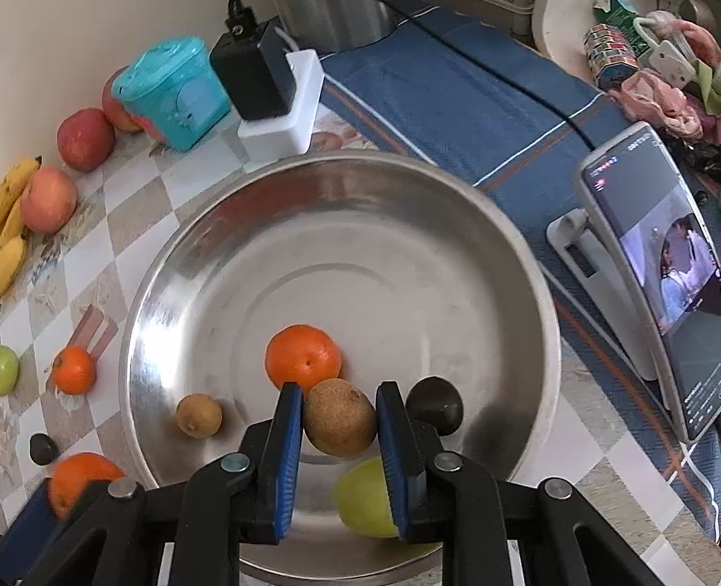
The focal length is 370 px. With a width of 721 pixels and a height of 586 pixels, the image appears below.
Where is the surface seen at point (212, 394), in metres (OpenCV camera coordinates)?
(-0.086, 0.060, 0.199)

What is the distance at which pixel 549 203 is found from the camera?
0.212 metres

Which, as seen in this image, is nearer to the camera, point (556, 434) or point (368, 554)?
point (368, 554)

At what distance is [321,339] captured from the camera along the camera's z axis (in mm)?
174

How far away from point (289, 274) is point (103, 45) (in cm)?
40.0

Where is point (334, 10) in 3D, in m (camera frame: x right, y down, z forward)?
(-0.020, -0.275, 0.282)

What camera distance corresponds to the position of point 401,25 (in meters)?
0.326

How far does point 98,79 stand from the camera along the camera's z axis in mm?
317

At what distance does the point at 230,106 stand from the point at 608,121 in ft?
1.113

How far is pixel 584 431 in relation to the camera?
15.7cm

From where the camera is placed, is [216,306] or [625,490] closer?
[625,490]

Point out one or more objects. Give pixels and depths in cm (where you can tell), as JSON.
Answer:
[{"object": "green fruit", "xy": [366, 499], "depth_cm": 13.6}, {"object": "dark fruit", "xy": [435, 405], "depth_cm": 15.7}, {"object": "mandarin", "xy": [303, 358], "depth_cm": 16.8}, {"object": "small brown fruit", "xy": [198, 414], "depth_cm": 17.5}, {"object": "phone", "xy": [661, 281]}, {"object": "round brown fruit", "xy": [341, 418], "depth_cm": 10.9}]

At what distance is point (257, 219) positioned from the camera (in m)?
0.226

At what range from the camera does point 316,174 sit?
21.6 centimetres

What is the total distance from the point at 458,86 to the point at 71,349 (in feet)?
1.204

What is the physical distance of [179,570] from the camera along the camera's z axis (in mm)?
43

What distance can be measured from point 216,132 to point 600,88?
36.5 cm

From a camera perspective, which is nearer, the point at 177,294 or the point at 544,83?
the point at 177,294
